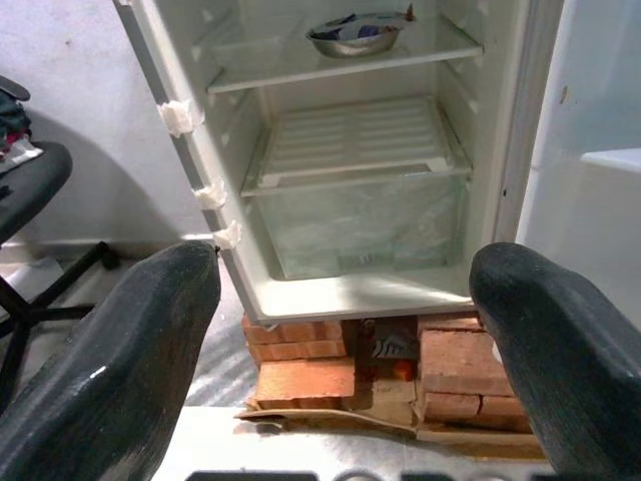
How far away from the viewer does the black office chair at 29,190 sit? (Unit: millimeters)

881

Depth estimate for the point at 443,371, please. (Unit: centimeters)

70.9

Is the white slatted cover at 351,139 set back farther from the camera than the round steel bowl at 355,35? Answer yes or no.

yes

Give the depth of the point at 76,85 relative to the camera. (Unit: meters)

0.996

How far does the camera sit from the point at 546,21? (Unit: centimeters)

35.6

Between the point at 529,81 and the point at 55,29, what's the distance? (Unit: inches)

40.0

